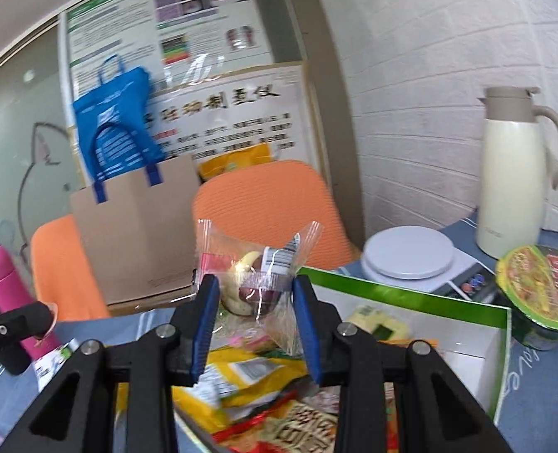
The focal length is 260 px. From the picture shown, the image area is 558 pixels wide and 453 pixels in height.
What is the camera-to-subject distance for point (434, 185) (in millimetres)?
567

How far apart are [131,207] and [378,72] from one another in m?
0.814

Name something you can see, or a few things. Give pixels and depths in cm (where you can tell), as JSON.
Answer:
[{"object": "kitchen scale", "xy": [411, 259], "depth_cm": 30.4}, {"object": "cream jug", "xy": [515, 172]}, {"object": "UFO noodle bowl", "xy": [544, 292]}]

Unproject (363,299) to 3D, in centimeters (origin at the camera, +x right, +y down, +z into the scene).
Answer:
(8.8, 7.5, 24.8)

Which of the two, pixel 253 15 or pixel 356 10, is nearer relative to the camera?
pixel 356 10

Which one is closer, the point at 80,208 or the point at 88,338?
the point at 88,338

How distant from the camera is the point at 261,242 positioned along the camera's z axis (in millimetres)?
602

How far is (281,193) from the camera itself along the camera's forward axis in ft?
2.021

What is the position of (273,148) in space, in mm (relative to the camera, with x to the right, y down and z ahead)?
(-16, -279, 894)

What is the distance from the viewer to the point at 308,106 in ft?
2.818

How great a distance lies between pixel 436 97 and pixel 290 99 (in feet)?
1.721

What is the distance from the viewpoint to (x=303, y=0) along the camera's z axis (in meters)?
0.693

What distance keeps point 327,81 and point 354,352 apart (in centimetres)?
96.1

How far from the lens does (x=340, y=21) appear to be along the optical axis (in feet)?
2.184

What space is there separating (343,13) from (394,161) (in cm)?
53.8

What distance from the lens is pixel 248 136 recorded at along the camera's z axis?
0.857 meters

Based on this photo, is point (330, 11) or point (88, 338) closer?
point (88, 338)

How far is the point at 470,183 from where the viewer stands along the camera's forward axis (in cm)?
44.2
